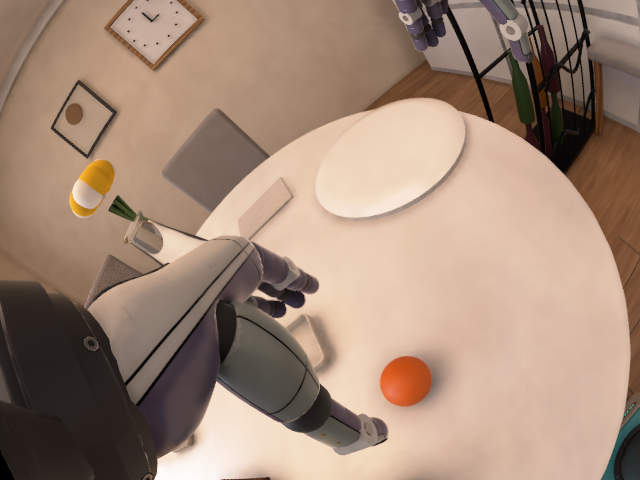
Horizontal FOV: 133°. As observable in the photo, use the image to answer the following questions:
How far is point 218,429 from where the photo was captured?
1.306 feet

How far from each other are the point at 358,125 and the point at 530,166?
1.316 ft

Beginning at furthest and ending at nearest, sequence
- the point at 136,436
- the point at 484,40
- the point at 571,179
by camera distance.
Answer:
the point at 484,40 → the point at 571,179 → the point at 136,436

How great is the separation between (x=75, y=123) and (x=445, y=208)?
248.4cm

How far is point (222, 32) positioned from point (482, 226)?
2.156 metres

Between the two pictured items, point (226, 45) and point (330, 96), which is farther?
point (330, 96)

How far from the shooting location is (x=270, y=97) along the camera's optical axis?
1.962 meters

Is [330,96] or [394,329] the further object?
[330,96]

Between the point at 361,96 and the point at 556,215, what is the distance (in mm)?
2312

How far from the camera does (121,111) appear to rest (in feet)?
5.137

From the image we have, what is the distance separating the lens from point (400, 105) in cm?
54.3

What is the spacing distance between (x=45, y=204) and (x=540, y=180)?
10.219 feet

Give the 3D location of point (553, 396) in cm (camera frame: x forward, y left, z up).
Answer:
(16.6, -22.6, -15.1)

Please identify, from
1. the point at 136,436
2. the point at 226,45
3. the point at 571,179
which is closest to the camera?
the point at 136,436

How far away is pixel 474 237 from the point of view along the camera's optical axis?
317mm

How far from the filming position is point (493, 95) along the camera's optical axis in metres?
1.388

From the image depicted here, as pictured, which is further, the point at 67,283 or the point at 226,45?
the point at 67,283

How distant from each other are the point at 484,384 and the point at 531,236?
181 mm

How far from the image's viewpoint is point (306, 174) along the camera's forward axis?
670mm

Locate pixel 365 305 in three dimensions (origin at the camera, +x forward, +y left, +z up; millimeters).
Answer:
(370, -63, -91)

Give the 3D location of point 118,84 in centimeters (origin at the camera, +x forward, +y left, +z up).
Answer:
(144.1, 151.6, 117.0)

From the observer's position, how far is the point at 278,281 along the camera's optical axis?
15.8 cm

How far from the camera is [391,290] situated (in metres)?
0.357
